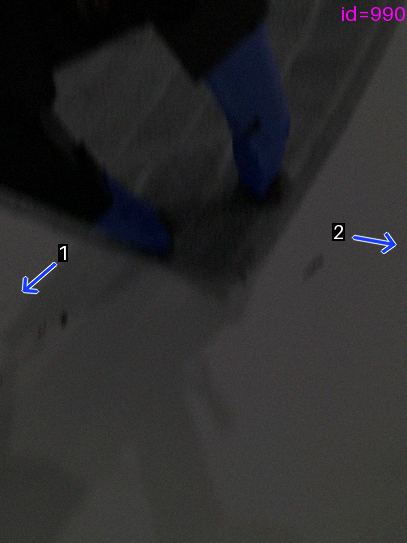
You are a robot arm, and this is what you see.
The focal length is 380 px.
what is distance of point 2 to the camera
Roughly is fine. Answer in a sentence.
The camera sees point 2 at a depth of 12 cm.

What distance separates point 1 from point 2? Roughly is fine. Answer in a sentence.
A string stretched from point 1 to point 2 would measure 13 cm.

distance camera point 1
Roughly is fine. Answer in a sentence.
The camera's distance to point 1 comes out to 15 cm.

